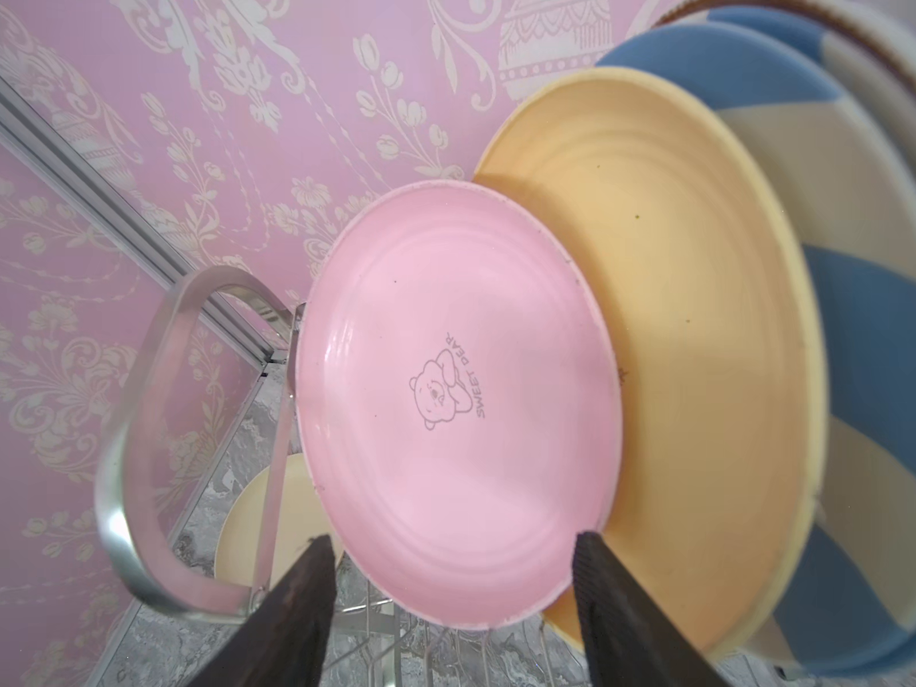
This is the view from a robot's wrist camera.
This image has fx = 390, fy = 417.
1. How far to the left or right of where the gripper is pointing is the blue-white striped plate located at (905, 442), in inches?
3.5in right, more or less.
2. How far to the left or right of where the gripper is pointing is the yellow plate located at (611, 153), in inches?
2.3in right, more or less.
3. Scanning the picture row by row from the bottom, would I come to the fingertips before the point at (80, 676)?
No.
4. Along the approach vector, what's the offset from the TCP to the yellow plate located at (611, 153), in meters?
About 0.085m, forward only.
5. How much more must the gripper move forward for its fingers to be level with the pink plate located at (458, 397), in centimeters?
I'd say 10.8cm.
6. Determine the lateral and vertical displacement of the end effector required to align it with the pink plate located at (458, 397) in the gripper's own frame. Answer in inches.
Move the gripper 0.2in right and 1.3in down.
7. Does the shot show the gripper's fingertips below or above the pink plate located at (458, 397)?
The gripper's fingertips appear below the pink plate located at (458, 397) in the shot.
